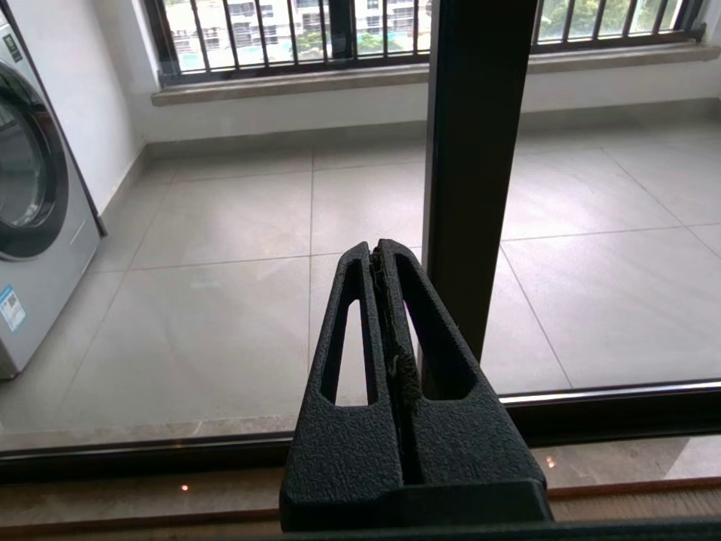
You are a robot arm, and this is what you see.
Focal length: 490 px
(1) Distance between pixel column 85, row 280 and pixel column 235, row 367 please
[metres] Round it. Format: JSON
Solution: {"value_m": 0.6}
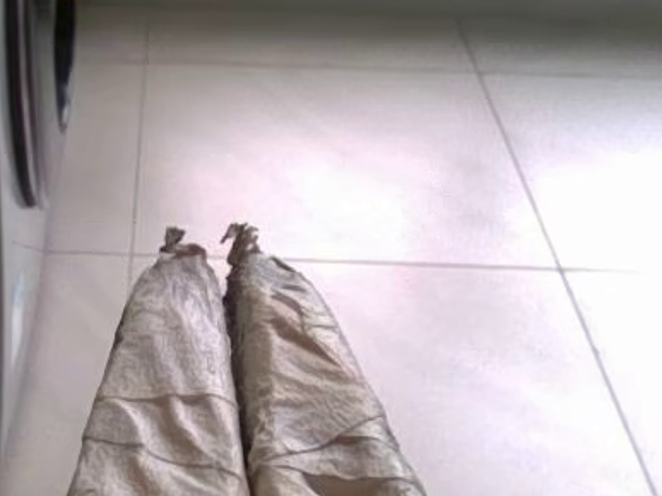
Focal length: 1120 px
(2) Distance between pixel column 520, row 231 and pixel column 269, row 165 please
[metres] Round it. Format: JSON
Solution: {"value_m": 0.4}
